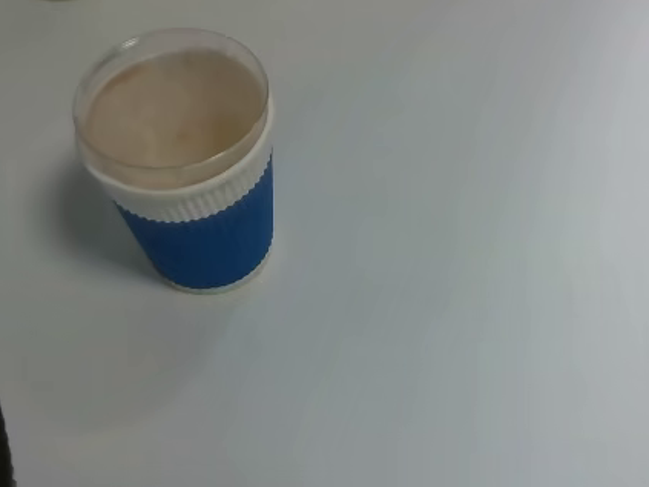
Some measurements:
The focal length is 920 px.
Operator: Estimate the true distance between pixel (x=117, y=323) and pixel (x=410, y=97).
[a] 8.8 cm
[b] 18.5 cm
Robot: b
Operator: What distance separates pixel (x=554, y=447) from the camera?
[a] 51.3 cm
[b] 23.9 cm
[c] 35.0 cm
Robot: c
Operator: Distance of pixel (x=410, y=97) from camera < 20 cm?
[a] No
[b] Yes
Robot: a
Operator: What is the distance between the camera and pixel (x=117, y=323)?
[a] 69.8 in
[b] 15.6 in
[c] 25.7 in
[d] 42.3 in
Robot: b
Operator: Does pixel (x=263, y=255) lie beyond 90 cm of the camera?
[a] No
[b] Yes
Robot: a
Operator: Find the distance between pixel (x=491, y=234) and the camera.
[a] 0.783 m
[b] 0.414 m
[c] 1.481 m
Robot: b
